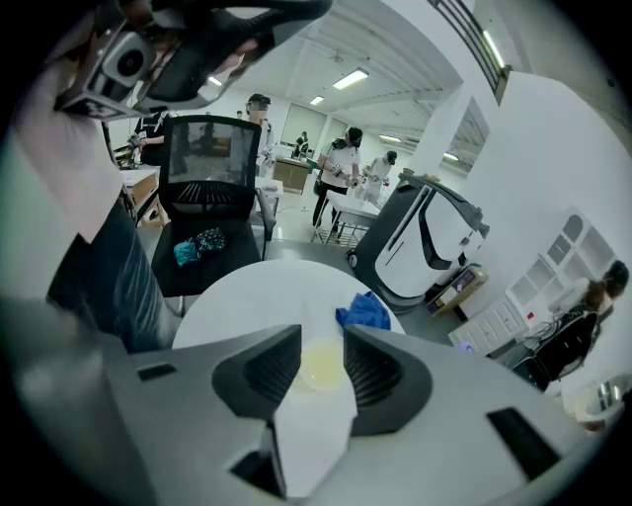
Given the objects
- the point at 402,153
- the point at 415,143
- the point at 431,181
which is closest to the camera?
the point at 431,181

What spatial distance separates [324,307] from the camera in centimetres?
32.6

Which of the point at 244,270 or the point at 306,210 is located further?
the point at 306,210

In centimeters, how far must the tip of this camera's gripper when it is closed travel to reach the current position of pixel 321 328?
20.7

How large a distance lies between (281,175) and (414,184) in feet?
9.16

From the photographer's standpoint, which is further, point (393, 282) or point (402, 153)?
point (402, 153)

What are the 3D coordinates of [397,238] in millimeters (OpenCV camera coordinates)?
(551, -90, 1028)

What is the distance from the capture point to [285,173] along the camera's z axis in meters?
2.94

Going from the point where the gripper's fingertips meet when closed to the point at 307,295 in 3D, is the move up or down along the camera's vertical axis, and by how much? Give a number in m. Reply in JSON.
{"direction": "down", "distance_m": 0.052}

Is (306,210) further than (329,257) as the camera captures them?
Yes

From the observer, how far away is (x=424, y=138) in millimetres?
1171

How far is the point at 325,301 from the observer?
339 millimetres

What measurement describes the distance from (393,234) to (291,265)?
3.037ft

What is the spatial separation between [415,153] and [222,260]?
6.393 feet

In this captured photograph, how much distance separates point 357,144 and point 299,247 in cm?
139.9

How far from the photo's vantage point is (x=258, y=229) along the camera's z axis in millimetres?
1577

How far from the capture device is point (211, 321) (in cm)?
21.7

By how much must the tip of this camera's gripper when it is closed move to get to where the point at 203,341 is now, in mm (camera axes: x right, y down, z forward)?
(-192, 99, 80)

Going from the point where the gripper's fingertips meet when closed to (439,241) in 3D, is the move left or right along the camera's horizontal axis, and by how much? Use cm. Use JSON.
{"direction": "right", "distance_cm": 75.0}

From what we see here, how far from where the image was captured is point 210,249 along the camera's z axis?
53.4 cm

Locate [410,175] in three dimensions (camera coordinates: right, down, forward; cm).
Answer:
(69.1, -59.6, 100.0)

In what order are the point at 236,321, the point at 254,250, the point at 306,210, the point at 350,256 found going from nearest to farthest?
the point at 236,321, the point at 254,250, the point at 350,256, the point at 306,210

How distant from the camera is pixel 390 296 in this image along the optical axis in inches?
42.14

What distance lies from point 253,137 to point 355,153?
1473 mm

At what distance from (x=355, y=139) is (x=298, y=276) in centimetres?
179.2

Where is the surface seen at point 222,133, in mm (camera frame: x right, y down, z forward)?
(-474, -554, 514)

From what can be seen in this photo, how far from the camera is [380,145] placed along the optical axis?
474.7cm
